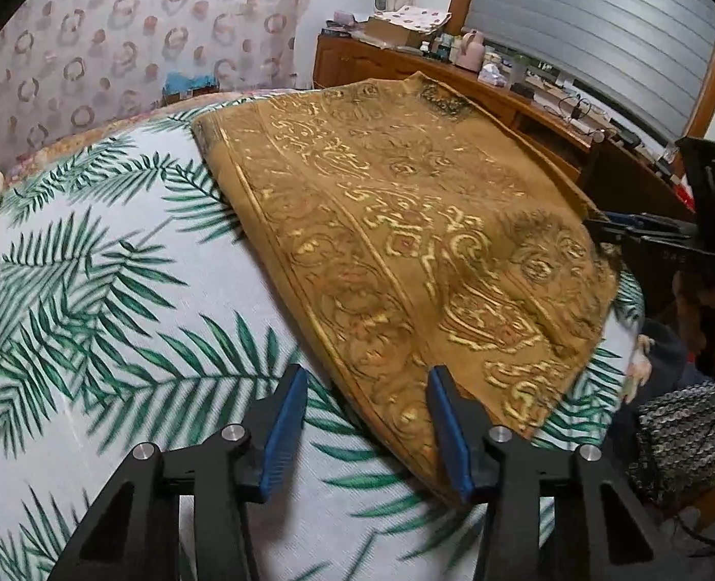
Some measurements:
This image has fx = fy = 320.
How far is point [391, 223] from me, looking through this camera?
Approx. 159 millimetres.

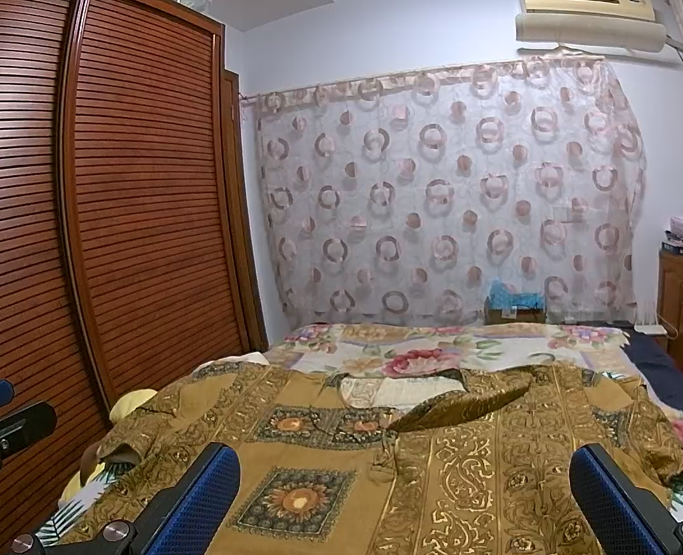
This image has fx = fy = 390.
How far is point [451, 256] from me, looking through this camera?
Approx. 2167 millimetres.

